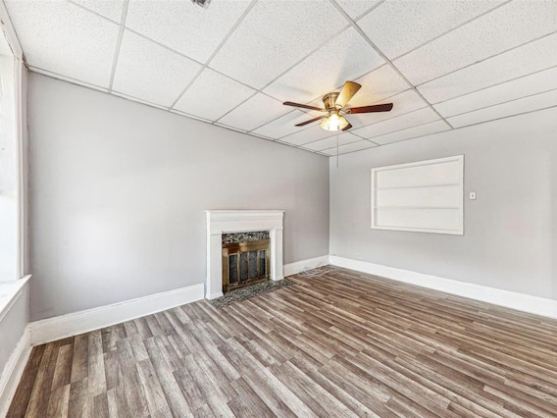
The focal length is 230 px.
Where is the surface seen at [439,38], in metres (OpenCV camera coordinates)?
(1.23, -1.29, 1.67)

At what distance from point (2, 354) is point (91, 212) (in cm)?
138

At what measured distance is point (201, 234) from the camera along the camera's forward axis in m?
3.49

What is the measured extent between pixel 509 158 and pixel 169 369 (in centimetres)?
473

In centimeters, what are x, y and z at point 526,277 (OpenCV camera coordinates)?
(332, 91, 286)

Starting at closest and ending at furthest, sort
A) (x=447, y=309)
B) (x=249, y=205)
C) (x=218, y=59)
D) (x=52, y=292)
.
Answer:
1. (x=218, y=59)
2. (x=52, y=292)
3. (x=447, y=309)
4. (x=249, y=205)

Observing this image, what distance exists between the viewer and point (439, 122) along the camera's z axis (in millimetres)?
3215

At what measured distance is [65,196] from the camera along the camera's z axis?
2552 millimetres

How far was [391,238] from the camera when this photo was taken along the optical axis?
430 centimetres

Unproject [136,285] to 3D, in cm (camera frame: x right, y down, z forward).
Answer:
(-175, 95, 295)

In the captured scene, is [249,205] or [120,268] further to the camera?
[249,205]

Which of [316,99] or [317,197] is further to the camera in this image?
[317,197]

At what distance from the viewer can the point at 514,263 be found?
2.95 m

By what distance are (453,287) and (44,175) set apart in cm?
547

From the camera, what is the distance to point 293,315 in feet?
9.58

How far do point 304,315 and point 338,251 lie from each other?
2.56 m

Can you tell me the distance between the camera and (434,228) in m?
3.75

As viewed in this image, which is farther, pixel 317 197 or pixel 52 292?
pixel 317 197

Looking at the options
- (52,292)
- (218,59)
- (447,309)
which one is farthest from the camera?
(447,309)

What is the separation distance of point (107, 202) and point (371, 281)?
4.19 metres

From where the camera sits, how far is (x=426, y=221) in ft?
12.7

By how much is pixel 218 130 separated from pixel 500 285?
186 inches

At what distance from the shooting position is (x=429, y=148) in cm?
379
